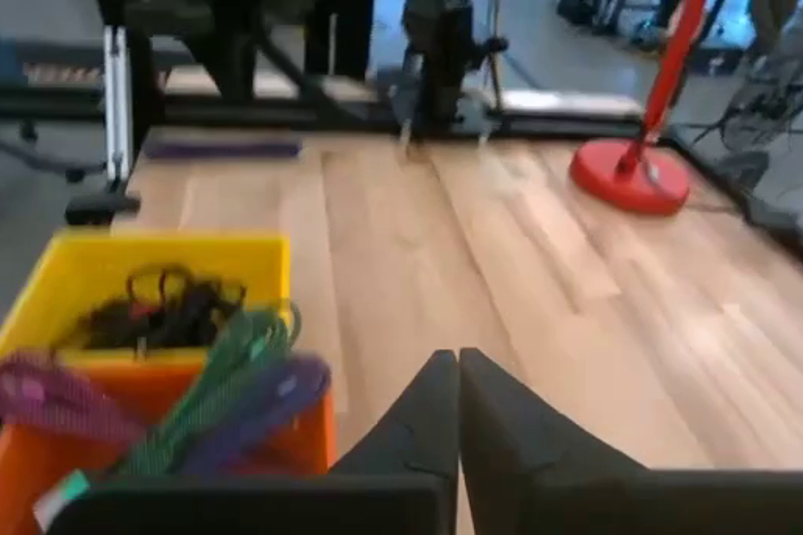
- Please give the horizontal and the vertical move that line up the jaws with the orange bin @ column 35, row 457.
[A] left by 19.5 centimetres and down by 11.0 centimetres
[B] right by 19.5 centimetres and down by 11.0 centimetres
[C] left by 19.5 centimetres and up by 11.0 centimetres
[D] right by 19.5 centimetres and up by 11.0 centimetres
- A
- Give the distance from the end effector fingertips to the yellow bin @ column 91, row 258.
[A] 58.1 centimetres
[B] 103.2 centimetres
[C] 32.8 centimetres
- C
- I need the approach-axis distance from the fingertips to the orange bin @ column 35, row 457.
[A] 10.4 centimetres
[B] 7.4 centimetres
- A
